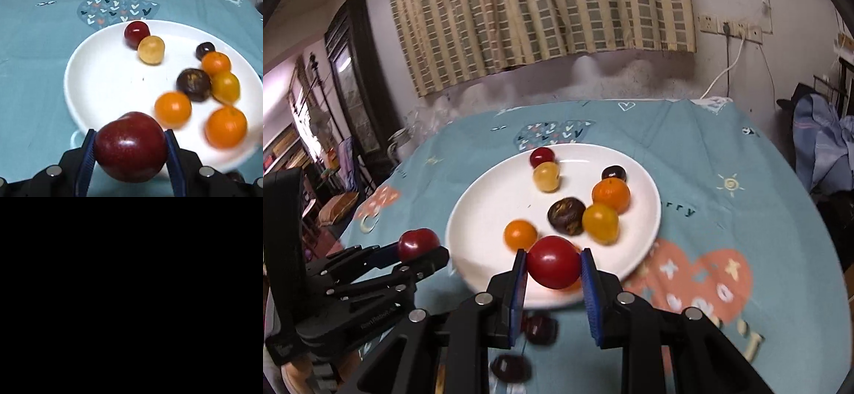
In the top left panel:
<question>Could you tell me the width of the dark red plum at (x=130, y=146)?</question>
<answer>3.8 cm</answer>
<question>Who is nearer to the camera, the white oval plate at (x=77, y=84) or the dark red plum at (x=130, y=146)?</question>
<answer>the dark red plum</answer>
